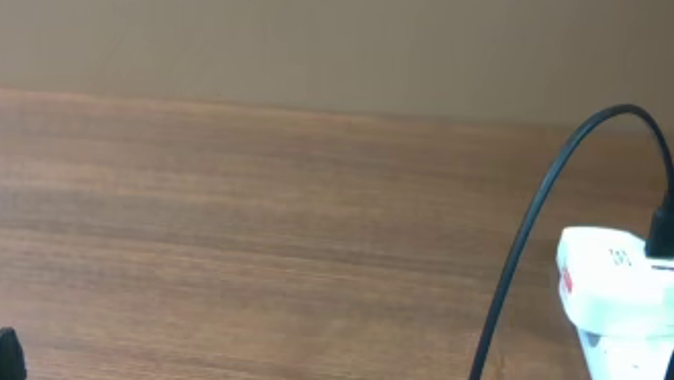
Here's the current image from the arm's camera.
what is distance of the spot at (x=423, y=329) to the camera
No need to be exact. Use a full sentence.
The camera sees the spot at (x=423, y=329) at a depth of 38 centimetres.
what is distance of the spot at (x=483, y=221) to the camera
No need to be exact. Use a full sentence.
The camera sees the spot at (x=483, y=221) at a depth of 48 centimetres.
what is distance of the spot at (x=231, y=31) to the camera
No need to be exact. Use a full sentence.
The camera sees the spot at (x=231, y=31) at a depth of 60 centimetres.
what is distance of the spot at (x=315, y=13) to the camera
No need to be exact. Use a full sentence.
The camera sees the spot at (x=315, y=13) at a depth of 58 centimetres.
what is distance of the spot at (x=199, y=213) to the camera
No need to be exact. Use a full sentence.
The camera sees the spot at (x=199, y=213) at a depth of 47 centimetres.
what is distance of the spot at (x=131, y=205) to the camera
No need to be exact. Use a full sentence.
The camera sees the spot at (x=131, y=205) at a depth of 47 centimetres.
